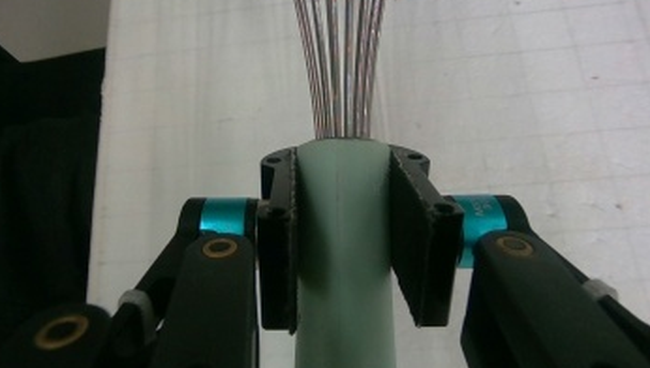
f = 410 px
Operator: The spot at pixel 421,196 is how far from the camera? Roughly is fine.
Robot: 8 centimetres, roughly.
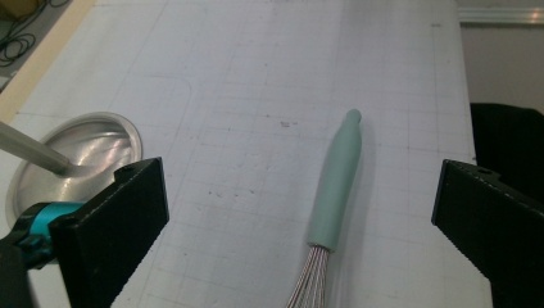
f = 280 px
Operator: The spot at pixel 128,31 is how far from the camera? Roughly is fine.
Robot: 38 centimetres, roughly.
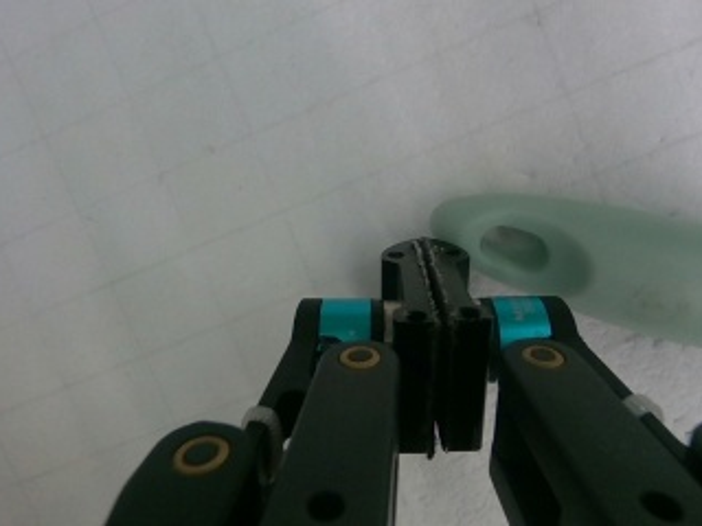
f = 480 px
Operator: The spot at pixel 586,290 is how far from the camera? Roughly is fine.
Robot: 9 centimetres, roughly.
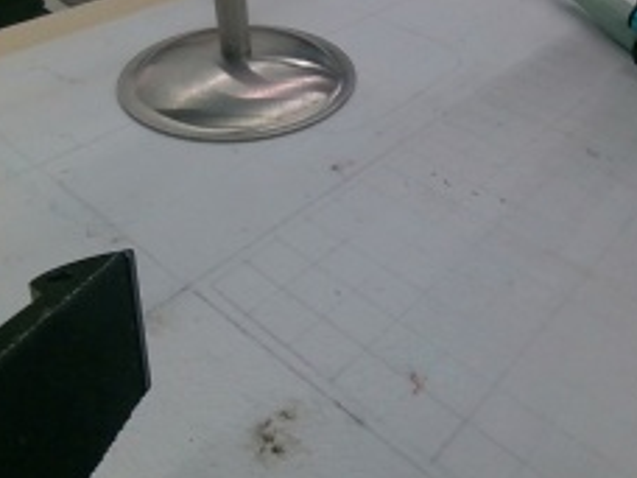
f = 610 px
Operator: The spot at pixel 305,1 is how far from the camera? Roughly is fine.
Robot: 49 centimetres, roughly.
